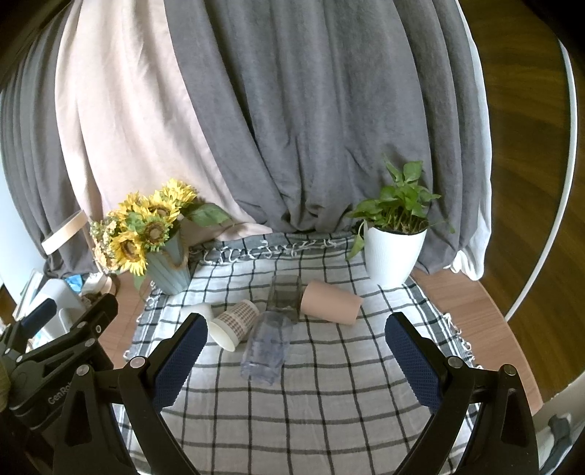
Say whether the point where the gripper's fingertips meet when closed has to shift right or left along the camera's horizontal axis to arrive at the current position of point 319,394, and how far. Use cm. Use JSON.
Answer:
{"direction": "right", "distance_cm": 3.8}

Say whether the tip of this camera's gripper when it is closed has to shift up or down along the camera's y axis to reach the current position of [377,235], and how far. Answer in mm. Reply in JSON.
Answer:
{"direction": "up", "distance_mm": 66}

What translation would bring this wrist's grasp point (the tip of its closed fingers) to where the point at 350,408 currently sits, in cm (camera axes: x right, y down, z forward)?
(8.5, 21.0, 15.2)

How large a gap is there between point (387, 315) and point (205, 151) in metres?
0.598

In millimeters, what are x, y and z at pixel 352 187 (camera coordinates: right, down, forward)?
(152, -168, 567)

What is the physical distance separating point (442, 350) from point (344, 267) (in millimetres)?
314

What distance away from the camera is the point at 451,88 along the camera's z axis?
257 mm

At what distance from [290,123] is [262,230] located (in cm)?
31.6

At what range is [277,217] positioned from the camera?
59.2 centimetres

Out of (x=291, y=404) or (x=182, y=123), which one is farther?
(x=182, y=123)

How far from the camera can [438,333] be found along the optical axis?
0.359 m

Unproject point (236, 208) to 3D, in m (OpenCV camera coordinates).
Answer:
(-0.173, -0.123, 0.637)

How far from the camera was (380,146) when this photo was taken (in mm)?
441

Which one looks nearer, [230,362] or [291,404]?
[291,404]

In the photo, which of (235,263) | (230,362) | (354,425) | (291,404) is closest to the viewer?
(354,425)

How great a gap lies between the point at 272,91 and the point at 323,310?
45.8 centimetres

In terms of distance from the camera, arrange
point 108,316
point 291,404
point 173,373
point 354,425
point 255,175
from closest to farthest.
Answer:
point 173,373 < point 108,316 < point 354,425 < point 291,404 < point 255,175

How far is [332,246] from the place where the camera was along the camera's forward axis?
616 mm

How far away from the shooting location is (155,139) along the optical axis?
0.428m

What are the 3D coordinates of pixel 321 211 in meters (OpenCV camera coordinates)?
(0.066, -0.097, 0.547)

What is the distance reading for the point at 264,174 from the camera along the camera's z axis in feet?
1.631

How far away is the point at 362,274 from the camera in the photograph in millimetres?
528

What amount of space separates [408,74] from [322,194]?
0.342 m

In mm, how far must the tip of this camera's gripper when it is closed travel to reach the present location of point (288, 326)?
263

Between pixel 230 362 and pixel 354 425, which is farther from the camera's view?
pixel 230 362

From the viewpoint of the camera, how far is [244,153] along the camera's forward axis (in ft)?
1.501

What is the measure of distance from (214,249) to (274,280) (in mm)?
213
